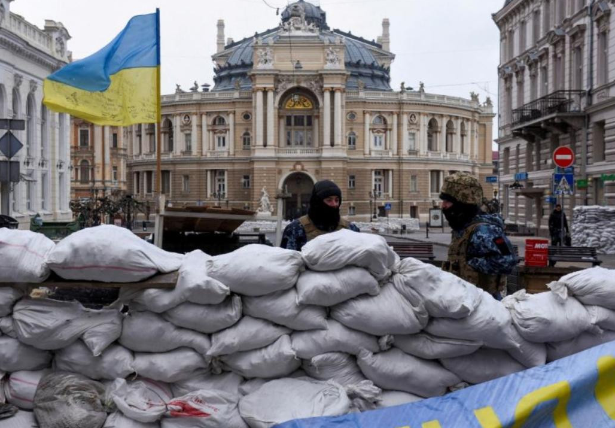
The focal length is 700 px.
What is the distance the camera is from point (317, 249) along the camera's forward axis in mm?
3323

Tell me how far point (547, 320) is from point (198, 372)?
1662 millimetres

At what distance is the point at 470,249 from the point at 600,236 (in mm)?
16489

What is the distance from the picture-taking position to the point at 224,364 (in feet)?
11.1

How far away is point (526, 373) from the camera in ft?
10.7

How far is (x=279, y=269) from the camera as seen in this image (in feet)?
10.8

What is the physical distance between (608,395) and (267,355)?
1.59 metres

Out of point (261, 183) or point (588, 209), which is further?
point (261, 183)

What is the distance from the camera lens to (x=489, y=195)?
70.2 m

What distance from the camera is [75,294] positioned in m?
4.74

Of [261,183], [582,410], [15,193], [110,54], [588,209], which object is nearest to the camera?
[582,410]

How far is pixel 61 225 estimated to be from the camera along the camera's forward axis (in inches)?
890

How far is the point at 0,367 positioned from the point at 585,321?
110 inches

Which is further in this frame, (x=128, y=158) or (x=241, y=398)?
(x=128, y=158)

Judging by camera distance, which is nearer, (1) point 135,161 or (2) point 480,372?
(2) point 480,372

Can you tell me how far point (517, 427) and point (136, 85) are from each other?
550 cm

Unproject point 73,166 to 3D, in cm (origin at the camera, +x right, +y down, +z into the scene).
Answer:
(-2266, -457, 6781)

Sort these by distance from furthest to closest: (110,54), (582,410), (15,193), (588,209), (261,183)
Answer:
(261,183)
(15,193)
(588,209)
(110,54)
(582,410)

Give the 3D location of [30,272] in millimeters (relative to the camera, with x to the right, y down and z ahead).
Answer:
(-1260, 267, 3192)

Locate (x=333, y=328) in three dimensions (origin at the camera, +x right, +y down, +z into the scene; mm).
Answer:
(122, 538, 3311)

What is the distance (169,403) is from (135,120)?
14.4ft

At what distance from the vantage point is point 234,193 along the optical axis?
62.3m

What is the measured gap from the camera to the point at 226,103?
6301 centimetres
